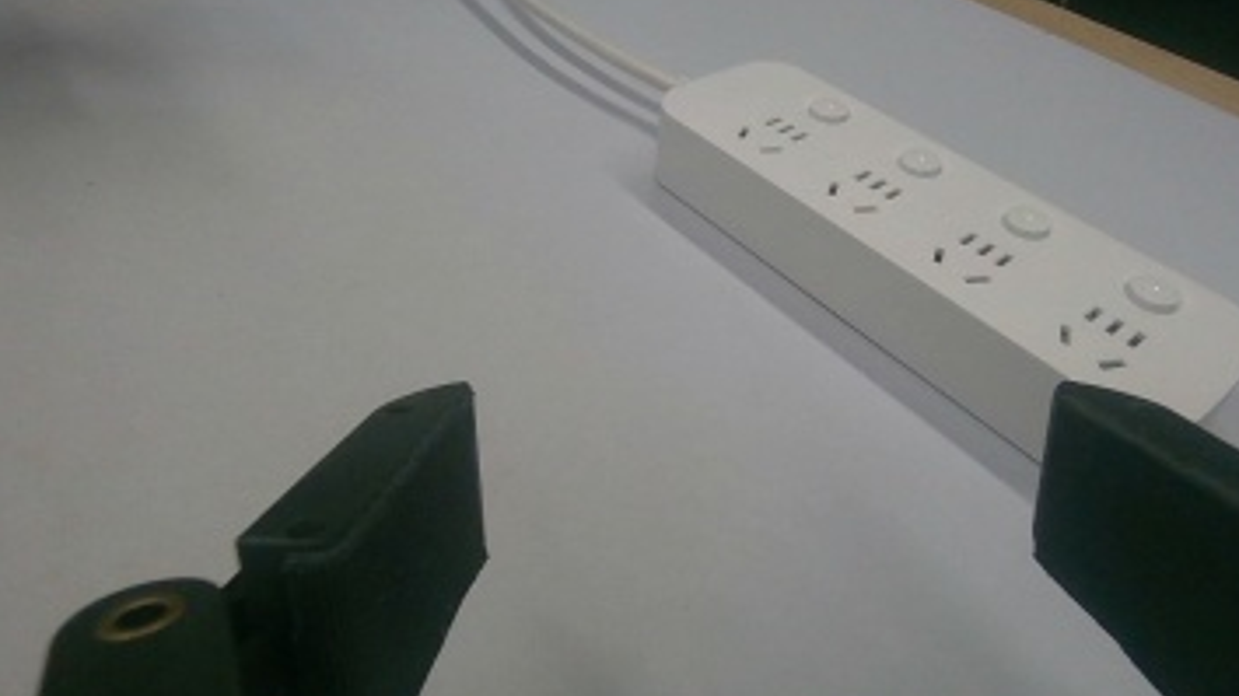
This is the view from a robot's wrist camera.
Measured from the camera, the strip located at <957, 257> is 22 cm away.
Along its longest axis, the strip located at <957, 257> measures 19 cm.
